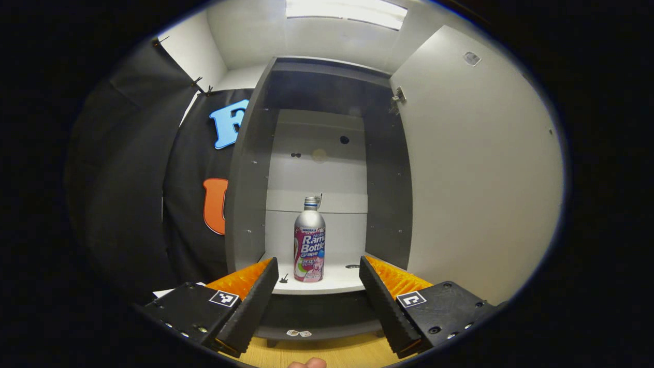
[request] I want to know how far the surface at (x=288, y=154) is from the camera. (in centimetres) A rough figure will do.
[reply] 55 centimetres.
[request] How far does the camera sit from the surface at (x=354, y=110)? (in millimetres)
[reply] 572 millimetres.
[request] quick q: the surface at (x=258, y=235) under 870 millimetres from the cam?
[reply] Yes.
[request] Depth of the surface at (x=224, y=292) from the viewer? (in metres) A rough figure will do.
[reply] 0.07 metres.
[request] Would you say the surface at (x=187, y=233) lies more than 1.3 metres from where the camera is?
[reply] No.
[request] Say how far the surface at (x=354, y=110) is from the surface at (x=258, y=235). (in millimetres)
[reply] 580 millimetres.
